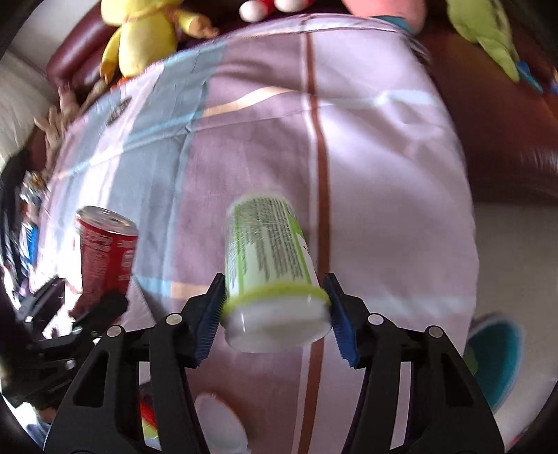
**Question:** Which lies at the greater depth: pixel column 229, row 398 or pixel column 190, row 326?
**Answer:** Pixel column 229, row 398 is farther.

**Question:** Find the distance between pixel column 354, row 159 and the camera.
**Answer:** Pixel column 354, row 159 sits about 16.4 centimetres away.

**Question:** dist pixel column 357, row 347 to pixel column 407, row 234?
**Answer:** Straight line: 11.3 centimetres.

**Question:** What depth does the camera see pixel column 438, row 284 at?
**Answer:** The depth is 12.7 centimetres.

